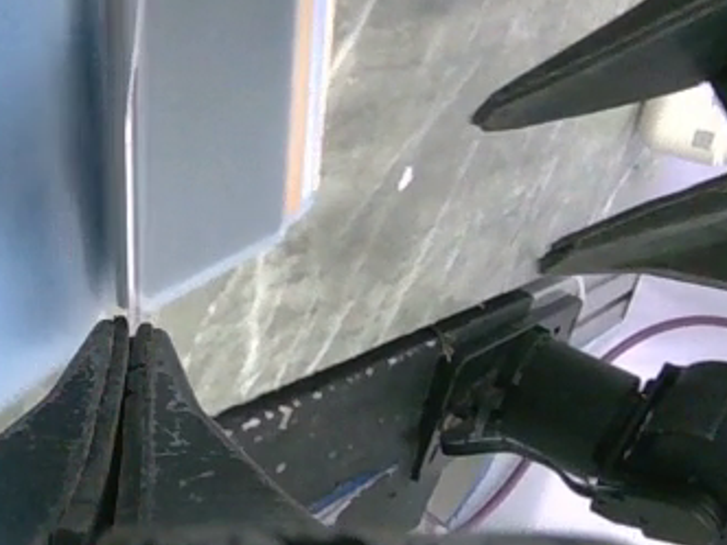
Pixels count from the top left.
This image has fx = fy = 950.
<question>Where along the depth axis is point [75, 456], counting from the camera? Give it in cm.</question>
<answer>8.8 centimeters.</answer>
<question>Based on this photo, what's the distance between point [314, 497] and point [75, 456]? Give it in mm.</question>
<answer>315 millimeters.</answer>
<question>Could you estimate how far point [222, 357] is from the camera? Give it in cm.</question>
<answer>28.6 centimeters.</answer>
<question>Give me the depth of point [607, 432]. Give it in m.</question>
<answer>0.503 meters.</answer>
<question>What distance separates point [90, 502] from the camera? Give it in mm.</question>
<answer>77 millimeters.</answer>
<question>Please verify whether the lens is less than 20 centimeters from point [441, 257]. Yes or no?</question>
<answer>No.</answer>
